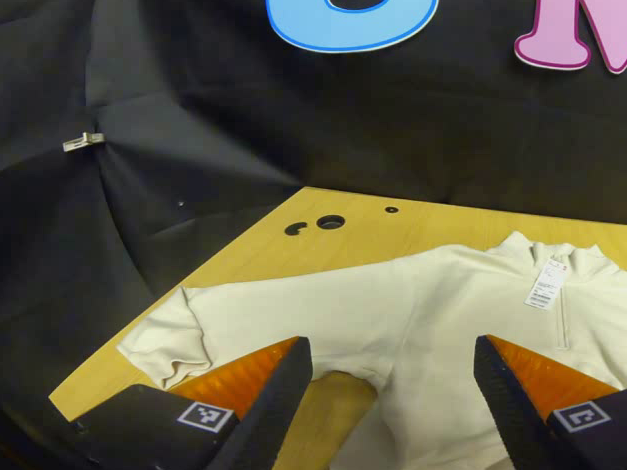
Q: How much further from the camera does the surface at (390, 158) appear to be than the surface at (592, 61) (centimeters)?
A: 30.5 cm.
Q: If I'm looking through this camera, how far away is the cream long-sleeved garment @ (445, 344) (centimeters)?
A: 30.4 cm.
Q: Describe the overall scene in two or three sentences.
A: A long-sleeved garment with a tag near its collar is spread out on a table. Dark sheeting hangs behind the table, with parts of large colourful letters or shapes at the top. Two gripper fingers reach in from the bottom of the view.
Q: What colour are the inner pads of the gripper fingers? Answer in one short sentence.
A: They are orange.
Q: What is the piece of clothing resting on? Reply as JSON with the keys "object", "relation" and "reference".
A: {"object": "garment", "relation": "on", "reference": "table"}
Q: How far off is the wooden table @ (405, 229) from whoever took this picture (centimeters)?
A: 54.7 cm.
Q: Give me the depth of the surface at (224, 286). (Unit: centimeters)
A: 47.1 cm.
